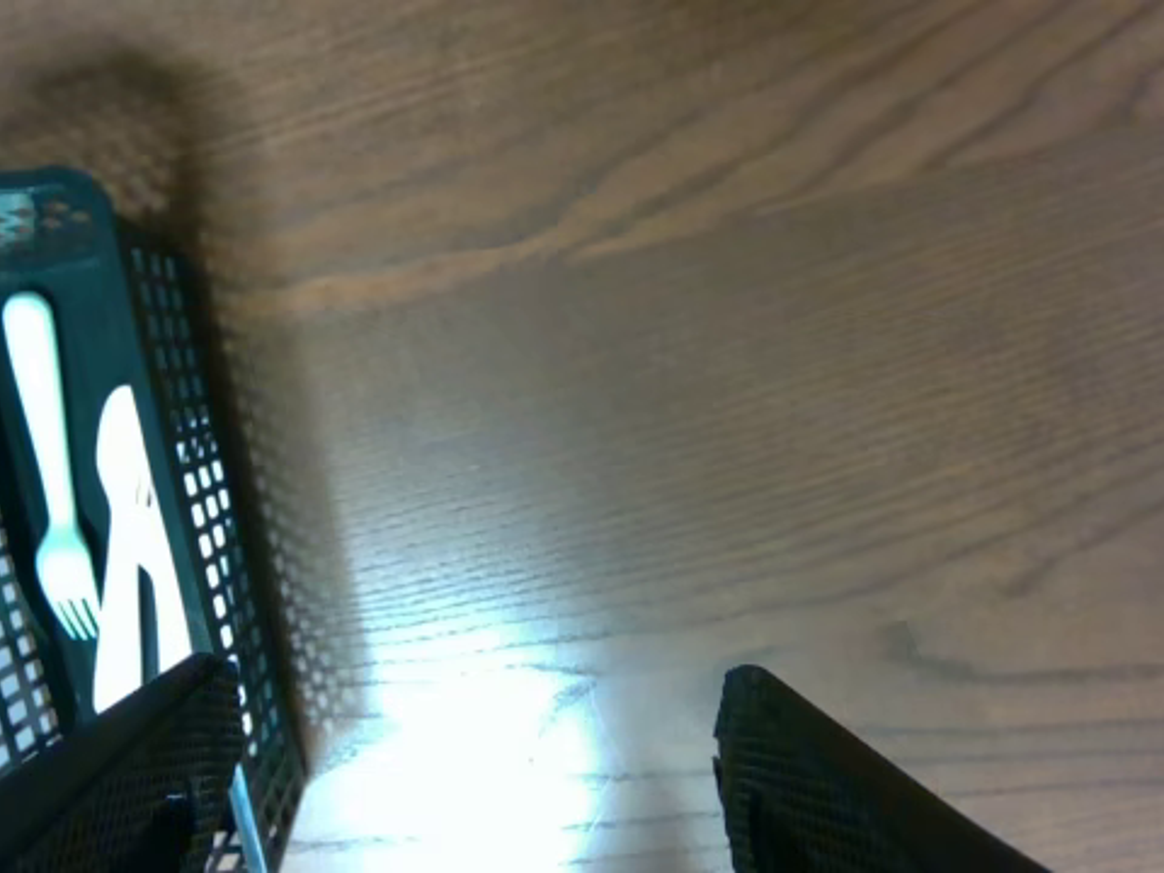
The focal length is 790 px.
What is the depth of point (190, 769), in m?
0.08
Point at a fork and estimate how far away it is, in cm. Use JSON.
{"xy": [61, 561], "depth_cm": 34.9}
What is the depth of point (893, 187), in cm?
31.1
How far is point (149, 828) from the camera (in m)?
0.08
